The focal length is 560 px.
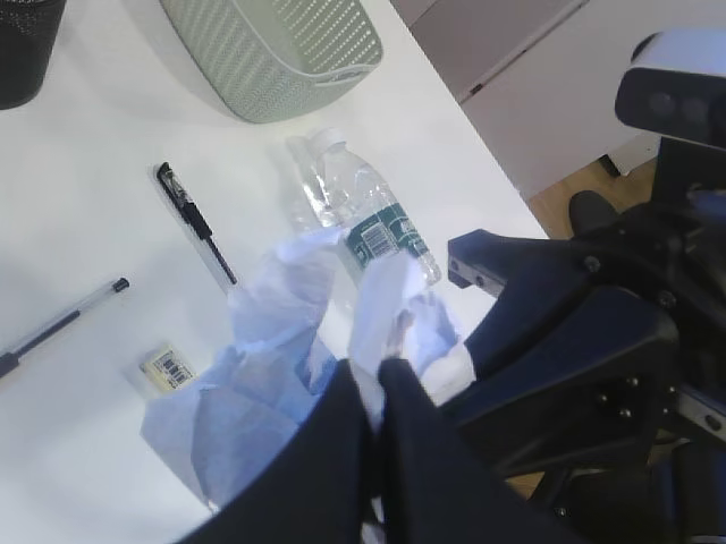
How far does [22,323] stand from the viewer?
13.36 inches

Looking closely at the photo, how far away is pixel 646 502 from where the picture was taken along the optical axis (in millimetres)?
461

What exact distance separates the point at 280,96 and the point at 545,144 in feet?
4.140

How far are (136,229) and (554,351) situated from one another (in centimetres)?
33.5

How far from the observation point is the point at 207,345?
1.322 ft

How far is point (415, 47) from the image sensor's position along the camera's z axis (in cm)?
73.7

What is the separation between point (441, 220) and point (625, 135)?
1044 mm

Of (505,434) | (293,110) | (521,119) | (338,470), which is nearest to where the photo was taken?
(338,470)

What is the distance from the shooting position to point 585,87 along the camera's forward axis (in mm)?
1439

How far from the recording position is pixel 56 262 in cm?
36.6

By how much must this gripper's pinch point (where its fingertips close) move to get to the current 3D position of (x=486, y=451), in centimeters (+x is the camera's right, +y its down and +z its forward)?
(3.0, 2.1, 2.8)

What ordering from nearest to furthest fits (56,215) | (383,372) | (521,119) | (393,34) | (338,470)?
(338,470) < (383,372) < (56,215) < (393,34) < (521,119)

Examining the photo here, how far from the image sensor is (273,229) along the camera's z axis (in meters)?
0.481

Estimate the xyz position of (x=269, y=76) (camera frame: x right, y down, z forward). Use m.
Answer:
(-0.076, -0.142, 0.450)

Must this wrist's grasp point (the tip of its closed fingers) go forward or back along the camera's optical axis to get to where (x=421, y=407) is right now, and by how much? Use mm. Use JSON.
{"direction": "back", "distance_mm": 26}

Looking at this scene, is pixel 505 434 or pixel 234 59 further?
pixel 234 59

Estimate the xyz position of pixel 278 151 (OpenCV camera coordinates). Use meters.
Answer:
(-0.080, -0.095, 0.521)

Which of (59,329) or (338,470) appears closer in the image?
(338,470)

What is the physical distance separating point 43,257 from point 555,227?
6.612ft

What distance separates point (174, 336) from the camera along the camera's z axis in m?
0.391

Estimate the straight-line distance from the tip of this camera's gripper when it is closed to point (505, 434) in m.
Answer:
0.049

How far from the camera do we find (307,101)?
1.652 ft

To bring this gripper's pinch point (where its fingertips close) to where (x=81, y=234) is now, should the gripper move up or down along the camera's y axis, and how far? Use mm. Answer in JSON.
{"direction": "up", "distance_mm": 45}

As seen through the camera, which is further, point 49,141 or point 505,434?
point 49,141

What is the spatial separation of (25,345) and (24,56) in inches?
7.11

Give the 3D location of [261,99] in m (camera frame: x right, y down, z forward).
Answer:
(-0.087, -0.131, 0.477)

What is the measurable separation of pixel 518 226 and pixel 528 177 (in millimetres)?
1010
